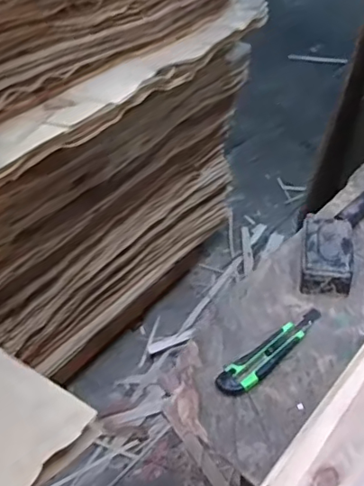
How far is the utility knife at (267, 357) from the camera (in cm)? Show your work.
Opposite edges: (217, 389), (320, 316)
Real size across the view ≈ 17.3 cm
Size in pixels = √((320 − 217)² + (389 − 316)²) = 126 px
Focal length ≈ 550 px
Distance = focal length × real size / size in pixels = 550 × 17.3 / 126 = 75.5 cm
